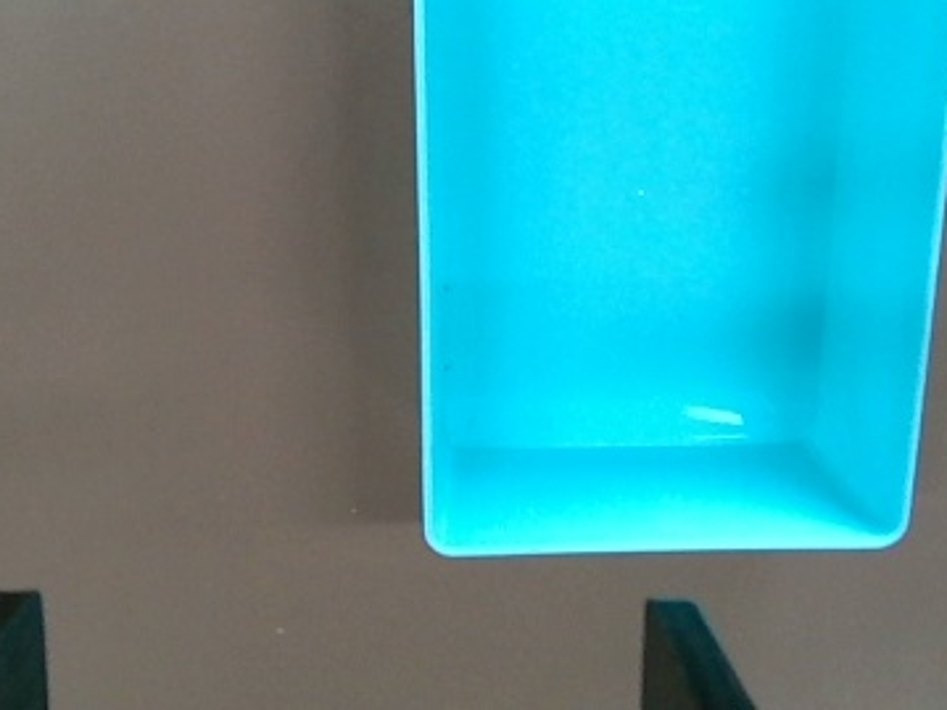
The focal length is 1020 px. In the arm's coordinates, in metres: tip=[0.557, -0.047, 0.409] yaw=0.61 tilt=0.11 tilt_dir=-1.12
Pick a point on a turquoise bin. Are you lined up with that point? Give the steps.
Turquoise bin: pixel (455, 207)
Spot straight below the gripper: (405, 195)
Gap right in the picture ≈ 0.027 m
Gap up in the picture ≈ -0.007 m
Picture right, in the arm's axes = (cos(yaw), sin(yaw)) = (cos(0.61), sin(0.61)) = (0.820, 0.573)
Picture up, in the arm's axes = (-sin(yaw), cos(yaw)) = (-0.573, 0.820)
Move = gap right * picture right + gap up * picture up = 0.027 * (0.820, 0.573) + (-0.007) * (-0.573, 0.820) = (0.026, 0.010) m
Target = tip + move = (0.557, -0.047) + (0.026, 0.010) = (0.583, -0.037) m
Length of the move = sqrt(0.026^2 + 0.010^2) = 0.028 m
Lined up (within 0.02 m)? 0.028 >= 0.02, so no
